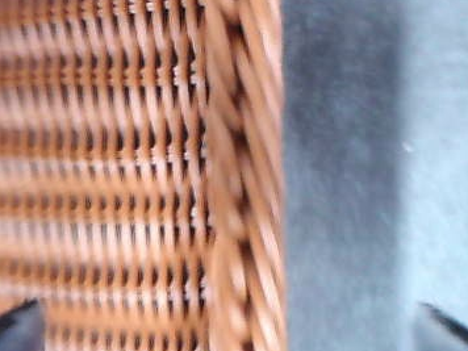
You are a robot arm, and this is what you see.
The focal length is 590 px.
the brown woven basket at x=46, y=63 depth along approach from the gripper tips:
7.8 centimetres
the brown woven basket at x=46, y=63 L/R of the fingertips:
left
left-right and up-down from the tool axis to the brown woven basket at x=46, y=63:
left 6.1 centimetres / up 4.5 centimetres
